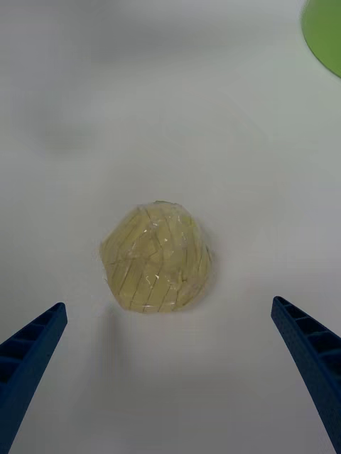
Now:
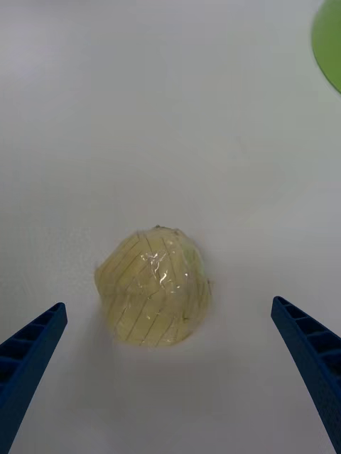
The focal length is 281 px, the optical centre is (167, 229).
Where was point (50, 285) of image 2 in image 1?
[60, 266]
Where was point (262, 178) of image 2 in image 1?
[261, 158]
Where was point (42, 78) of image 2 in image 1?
[50, 80]
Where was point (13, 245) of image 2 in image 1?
[25, 230]
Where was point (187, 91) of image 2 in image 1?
[184, 82]
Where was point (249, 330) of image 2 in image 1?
[254, 304]
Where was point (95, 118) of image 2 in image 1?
[99, 113]
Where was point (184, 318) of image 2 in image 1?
[183, 280]
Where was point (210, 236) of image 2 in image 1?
[212, 215]
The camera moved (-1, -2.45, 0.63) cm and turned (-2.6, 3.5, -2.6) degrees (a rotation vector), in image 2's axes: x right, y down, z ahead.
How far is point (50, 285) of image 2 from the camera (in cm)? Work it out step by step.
Match in image 1: (60, 266)
Lens distortion: small
Corrected for the turn = (60, 266) rotated by (2.6, -3.5, 2.6) degrees = (39, 249)
Parallax in y = 249 - 285 = -36 px
Pixels from centre = 249 - 229 = 20 px
Depth = (focal length * move down - pixels from centre * move ahead) / parallax = (281 * (-2.45) - 20 * 0.63) / (-36) = (-688.45 - 12.6) / (-36) = -701.05 / (-36) = 19.5 cm
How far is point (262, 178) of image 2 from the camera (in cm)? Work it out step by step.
Match in image 1: (261, 158)
Lens distortion: small
Corrected for the turn = (261, 158) rotated by (2.6, -3.5, 2.6) degrees = (247, 150)
Parallax in y = 150 - 178 = -28 px
Pixels from centre = 150 - 229 = -79 px
Depth = (focal length * move down - pixels from centre * move ahead) / parallax = (281 * (-2.45) - (-79) * 0.63) / (-28) = (-688.45 - (-49.77)) / (-28) = -638.68 / (-28) = 22.8 cm
